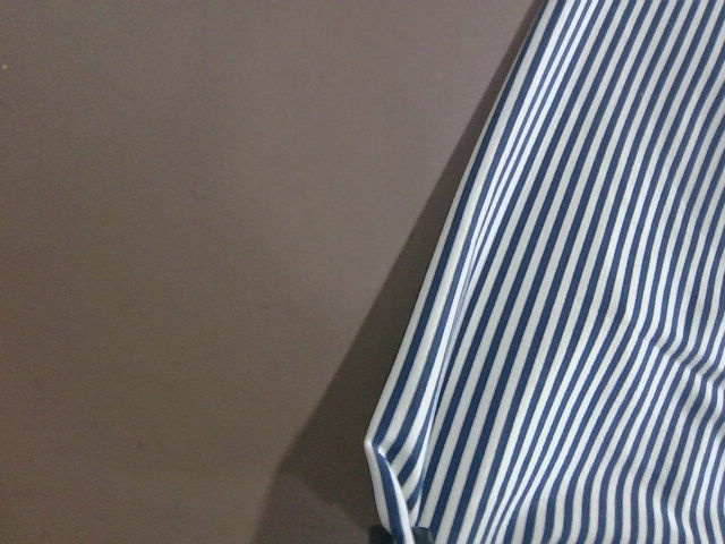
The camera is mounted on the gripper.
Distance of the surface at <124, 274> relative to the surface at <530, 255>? ~147mm
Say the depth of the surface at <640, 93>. Looks like 220mm.
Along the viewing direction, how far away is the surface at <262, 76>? It's roughly 190mm from the lens.
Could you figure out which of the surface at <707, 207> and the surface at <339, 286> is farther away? That's the surface at <707, 207>.
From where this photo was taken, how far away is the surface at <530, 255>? Roughly 201mm.
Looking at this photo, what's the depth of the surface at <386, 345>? Maybe 190mm.
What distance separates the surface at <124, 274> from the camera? I'd say 177mm.
